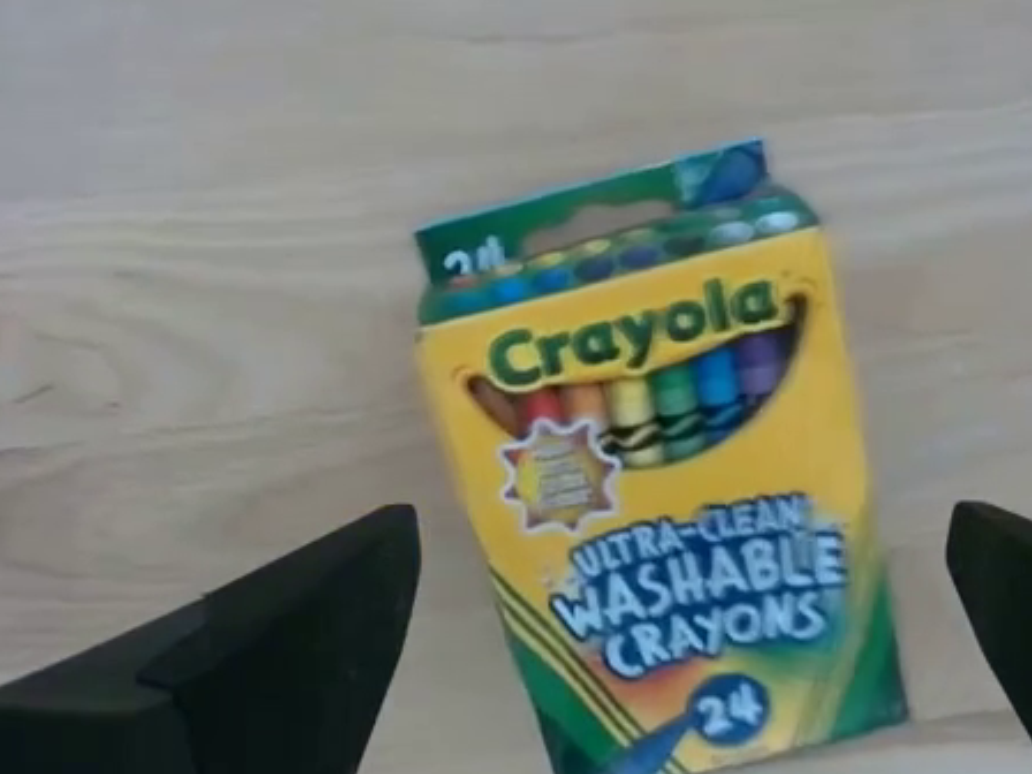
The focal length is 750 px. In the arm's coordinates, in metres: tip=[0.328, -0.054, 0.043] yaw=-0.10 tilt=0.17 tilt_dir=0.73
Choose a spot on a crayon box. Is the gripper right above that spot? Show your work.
Crayon box: pixel (650, 459)
Going straight down, the gripper lands at: (660, 481)
Offset right in the image ≈ -0.001 m
Offset up in the image ≈ 0.004 m
Image right, in the arm's axes = (cos(yaw), sin(yaw)) = (cos(-0.10), sin(-0.10)) = (0.995, -0.100)
Image up, in the arm's axes = (-sin(yaw), cos(yaw)) = (0.100, 0.995)
Move = offset right × image right + offset up × image up = -0.001 × (0.995, -0.100) + 0.004 × (0.100, 0.995) = (-0.001, 0.004) m
New position = tip + move = (0.328, -0.054) + (-0.001, 0.004) = (0.327, -0.050) m
Length of the move = √((-0.001)² + 0.004²) = 0.004 m
Lined up (within 0.02 m)? 0.004 < 0.02, so yes
